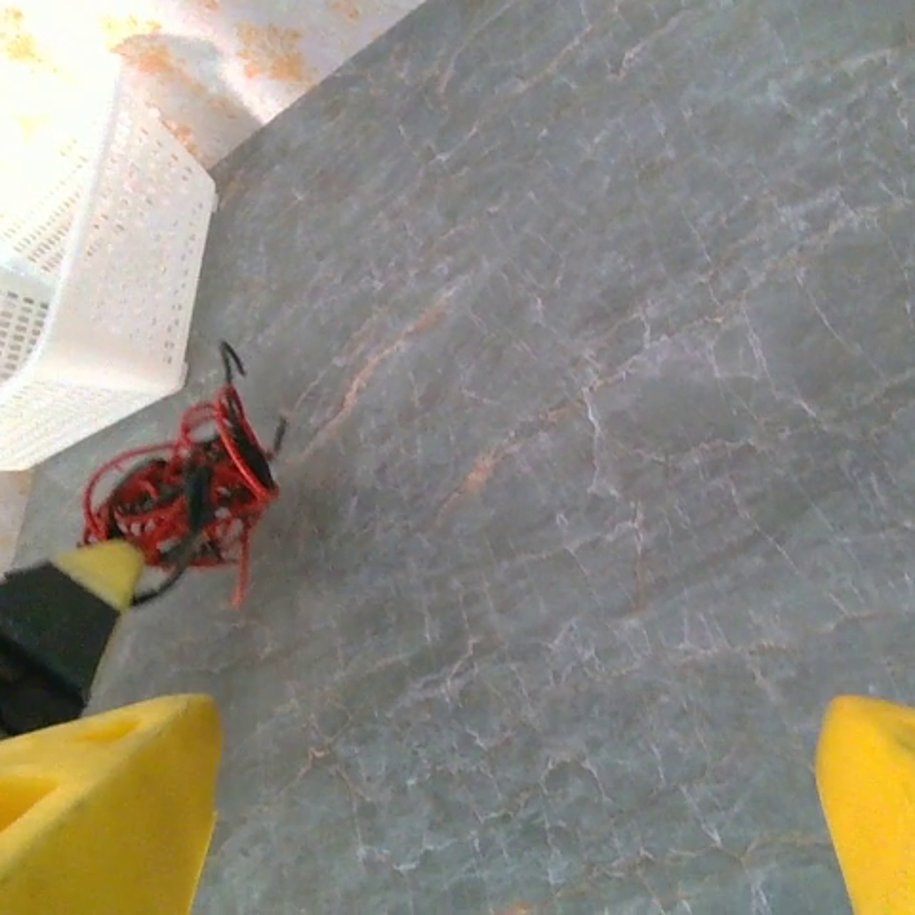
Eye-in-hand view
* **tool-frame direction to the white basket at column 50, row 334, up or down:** down
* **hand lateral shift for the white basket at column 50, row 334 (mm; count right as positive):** -274
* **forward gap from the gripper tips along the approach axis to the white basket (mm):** 349
